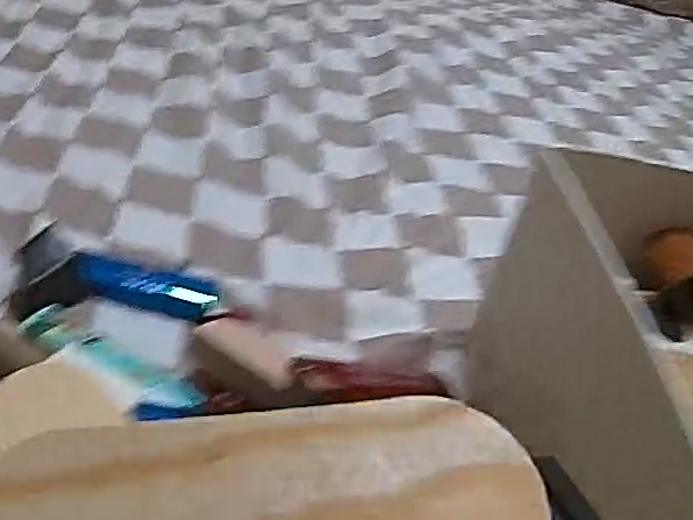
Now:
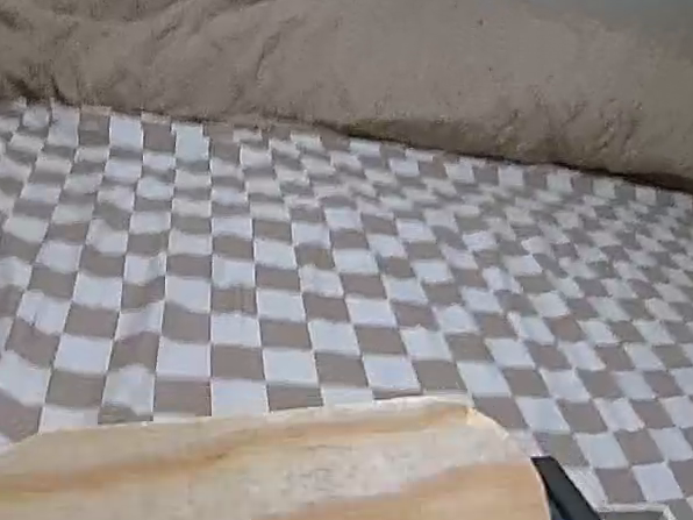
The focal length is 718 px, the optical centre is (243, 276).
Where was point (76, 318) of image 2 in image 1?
[323, 77]
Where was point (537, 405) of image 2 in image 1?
out of view
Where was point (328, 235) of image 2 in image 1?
[522, 40]
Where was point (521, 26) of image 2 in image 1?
out of view
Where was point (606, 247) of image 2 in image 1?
out of view
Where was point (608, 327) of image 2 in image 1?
out of view
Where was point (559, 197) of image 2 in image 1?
out of view
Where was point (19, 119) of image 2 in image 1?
out of view
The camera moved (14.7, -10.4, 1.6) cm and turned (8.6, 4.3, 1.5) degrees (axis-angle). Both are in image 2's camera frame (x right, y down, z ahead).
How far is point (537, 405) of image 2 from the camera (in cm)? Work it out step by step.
In image 1: out of view, so can't triangulate
Depth by eye ≈ 52.7 cm
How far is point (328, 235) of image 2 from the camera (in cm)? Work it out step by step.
In image 1: (522, 40)
Lens distortion: too large to triangulate
Depth by eye ≈ 70.3 cm
